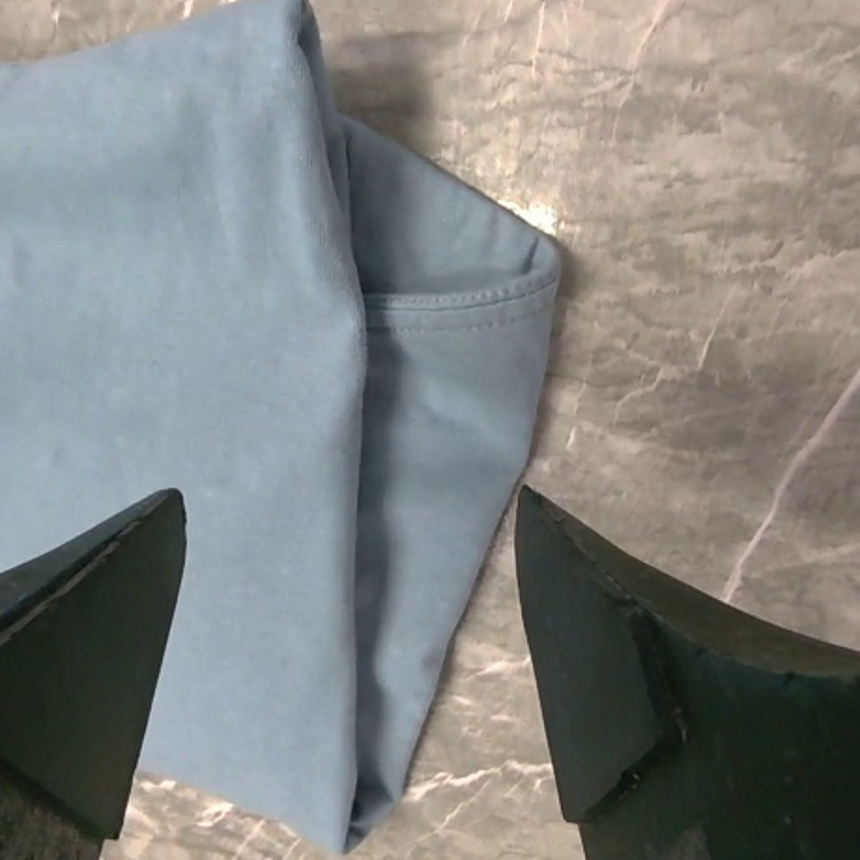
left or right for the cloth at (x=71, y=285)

Left

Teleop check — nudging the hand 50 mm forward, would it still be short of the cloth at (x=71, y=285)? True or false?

True

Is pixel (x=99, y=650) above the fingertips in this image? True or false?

False

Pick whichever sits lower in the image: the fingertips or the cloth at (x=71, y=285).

The fingertips

